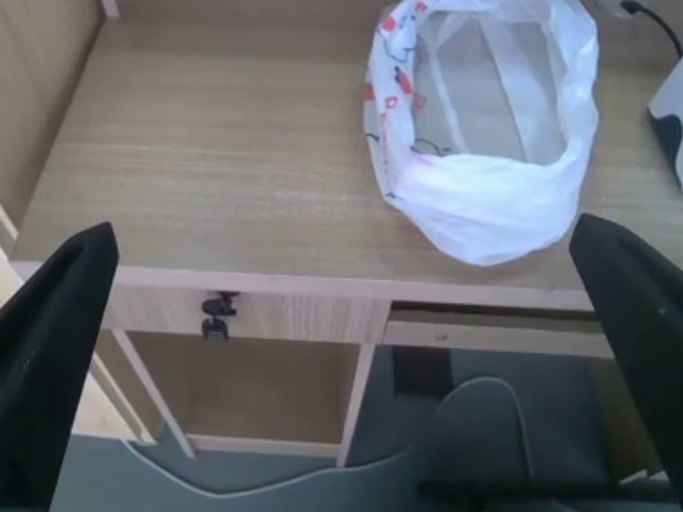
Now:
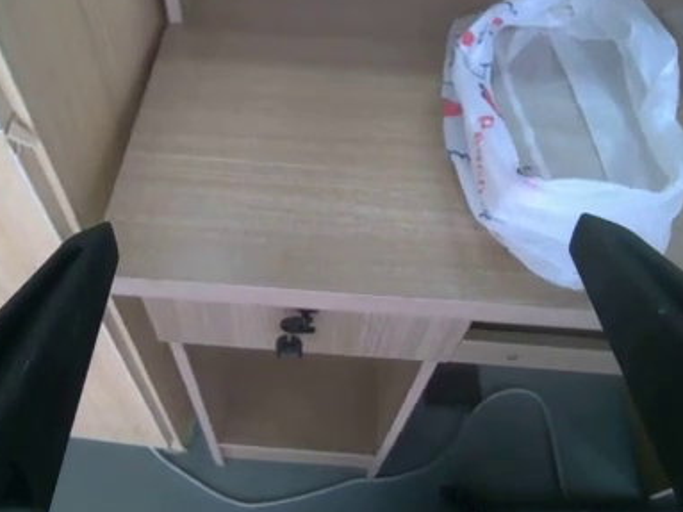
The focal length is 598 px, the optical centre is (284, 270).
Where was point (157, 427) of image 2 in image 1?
[123, 418]
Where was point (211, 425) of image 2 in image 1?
[173, 415]
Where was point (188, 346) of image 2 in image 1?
[130, 334]
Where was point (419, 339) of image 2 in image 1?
[345, 321]
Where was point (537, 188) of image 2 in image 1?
[431, 164]
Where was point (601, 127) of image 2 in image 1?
[524, 108]
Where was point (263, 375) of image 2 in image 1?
[230, 367]
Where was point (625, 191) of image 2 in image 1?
[515, 166]
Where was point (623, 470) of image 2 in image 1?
[591, 454]
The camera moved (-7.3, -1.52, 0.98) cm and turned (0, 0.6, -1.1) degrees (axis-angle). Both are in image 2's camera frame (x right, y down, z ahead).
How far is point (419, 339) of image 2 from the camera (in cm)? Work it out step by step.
Match in image 1: (345, 321)
Lens distortion: small
Without the rotation = (345, 321) rotated by (0, -0.6, 1.1) degrees = (338, 322)
Disparity in x = 338 - 419 = -81 px
Pixels from centre = 338 - 284 = 54 px
Depth = (focal length * move right - pixels from centre * move ahead) / disparity = (598 * (-7.3) - 54 * 0.98) / (-81) = (-4365.4 - 52.92) / (-81) = -4418.32 / (-81) = 54.5 cm
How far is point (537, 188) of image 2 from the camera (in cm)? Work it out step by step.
Match in image 1: (431, 164)
Lens distortion: small
Without the rotation = (431, 164) rotated by (0, -0.6, 1.1) degrees = (426, 167)
Disparity in x = 426 - 537 = -111 px
Pixels from centre = 426 - 284 = 142 px
Depth = (focal length * move right - pixels from centre * move ahead) / disparity = (598 * (-7.3) - 142 * 0.98) / (-111) = (-4365.4 - 139.16) / (-111) = -4504.56 / (-111) = 40.6 cm
